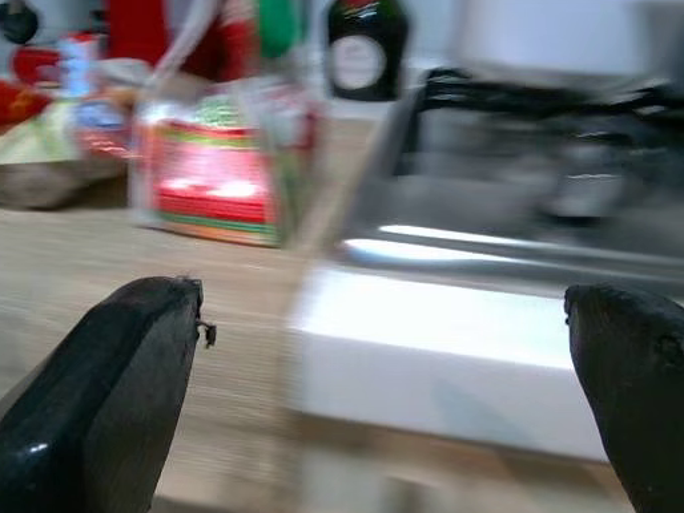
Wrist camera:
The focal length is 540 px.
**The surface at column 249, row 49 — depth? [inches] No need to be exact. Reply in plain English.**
Looking through the camera, the surface at column 249, row 49 is about 8 in away.

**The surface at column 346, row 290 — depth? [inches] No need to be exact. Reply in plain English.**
Looking through the camera, the surface at column 346, row 290 is about 8 in away.

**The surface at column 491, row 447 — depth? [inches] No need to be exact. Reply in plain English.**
Looking through the camera, the surface at column 491, row 447 is about 7 in away.

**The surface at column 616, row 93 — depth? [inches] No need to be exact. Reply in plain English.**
Looking through the camera, the surface at column 616, row 93 is about 16 in away.

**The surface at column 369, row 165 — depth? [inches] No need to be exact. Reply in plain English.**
Looking through the camera, the surface at column 369, row 165 is about 12 in away.

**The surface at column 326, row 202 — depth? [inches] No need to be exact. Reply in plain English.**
Looking through the camera, the surface at column 326, row 202 is about 10 in away.

